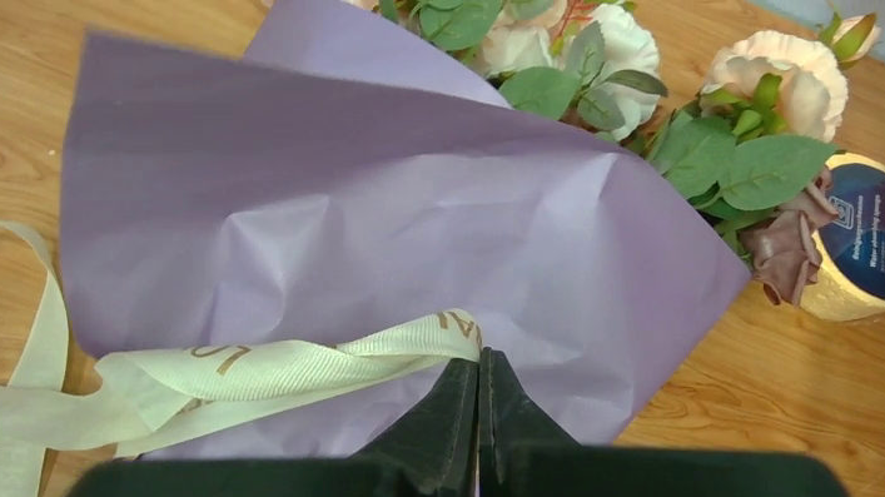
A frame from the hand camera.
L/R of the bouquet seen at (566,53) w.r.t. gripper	right
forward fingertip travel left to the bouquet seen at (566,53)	19 cm
